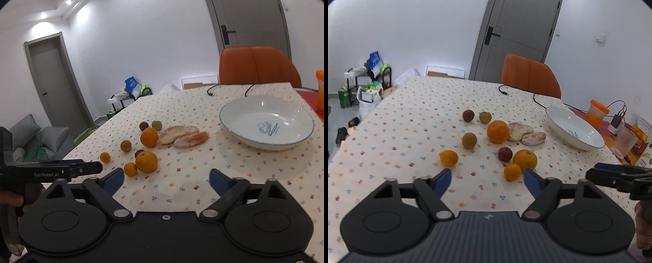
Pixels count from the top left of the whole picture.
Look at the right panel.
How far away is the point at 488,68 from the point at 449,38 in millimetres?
595

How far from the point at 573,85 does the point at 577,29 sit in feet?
2.084

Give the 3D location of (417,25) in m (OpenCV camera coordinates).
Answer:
(-0.806, -1.243, 1.235)

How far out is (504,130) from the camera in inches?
10.58

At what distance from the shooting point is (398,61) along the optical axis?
56.56 inches

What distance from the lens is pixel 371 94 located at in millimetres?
1177

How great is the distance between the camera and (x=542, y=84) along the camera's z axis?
0.851m

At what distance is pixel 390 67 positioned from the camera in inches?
55.63

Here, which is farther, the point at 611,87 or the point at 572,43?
the point at 572,43

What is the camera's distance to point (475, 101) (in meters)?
0.425

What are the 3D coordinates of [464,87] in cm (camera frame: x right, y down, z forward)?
(-8.5, -16.2, 50.2)

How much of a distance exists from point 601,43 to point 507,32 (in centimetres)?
105.7

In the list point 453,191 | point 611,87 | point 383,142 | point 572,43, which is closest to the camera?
point 453,191

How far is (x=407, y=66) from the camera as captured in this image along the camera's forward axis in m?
1.500

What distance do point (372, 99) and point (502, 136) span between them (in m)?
1.601

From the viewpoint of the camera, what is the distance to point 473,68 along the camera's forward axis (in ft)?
5.483

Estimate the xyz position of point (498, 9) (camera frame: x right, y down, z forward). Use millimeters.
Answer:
(105, -1431, 1267)

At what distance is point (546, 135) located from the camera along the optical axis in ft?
1.052

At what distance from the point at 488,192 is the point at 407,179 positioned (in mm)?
107

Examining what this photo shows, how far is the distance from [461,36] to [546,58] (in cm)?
109.6

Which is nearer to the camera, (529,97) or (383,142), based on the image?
(383,142)

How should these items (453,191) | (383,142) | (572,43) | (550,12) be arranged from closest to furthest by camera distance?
1. (453,191)
2. (383,142)
3. (572,43)
4. (550,12)

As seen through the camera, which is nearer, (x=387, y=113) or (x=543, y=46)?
(x=387, y=113)
